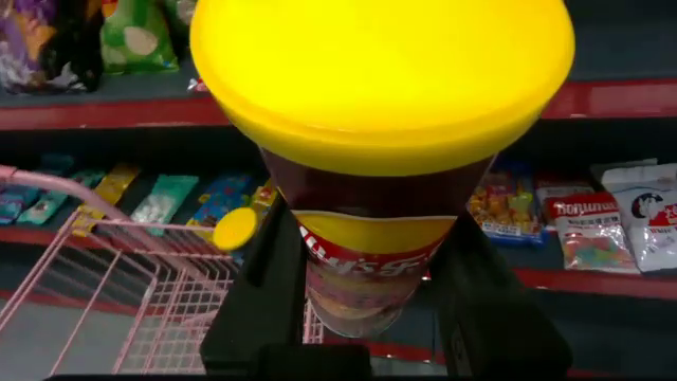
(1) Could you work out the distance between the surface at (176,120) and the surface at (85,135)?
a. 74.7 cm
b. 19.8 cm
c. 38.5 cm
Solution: a.
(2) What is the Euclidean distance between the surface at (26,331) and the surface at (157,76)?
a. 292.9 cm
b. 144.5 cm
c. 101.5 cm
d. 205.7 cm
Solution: b.
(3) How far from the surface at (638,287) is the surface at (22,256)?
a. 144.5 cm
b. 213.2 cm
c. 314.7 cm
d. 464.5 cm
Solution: b.
